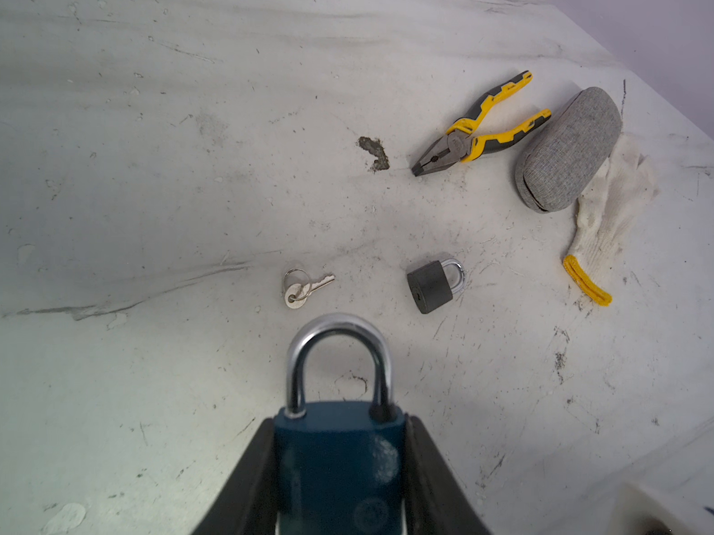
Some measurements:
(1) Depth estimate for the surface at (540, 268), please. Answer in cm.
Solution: 30.7 cm
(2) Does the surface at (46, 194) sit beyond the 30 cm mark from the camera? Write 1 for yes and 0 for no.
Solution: 0
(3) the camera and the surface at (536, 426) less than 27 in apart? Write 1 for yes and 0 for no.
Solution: 1
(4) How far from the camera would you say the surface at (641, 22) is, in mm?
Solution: 390 mm
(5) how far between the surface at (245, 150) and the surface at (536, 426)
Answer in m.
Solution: 0.323 m
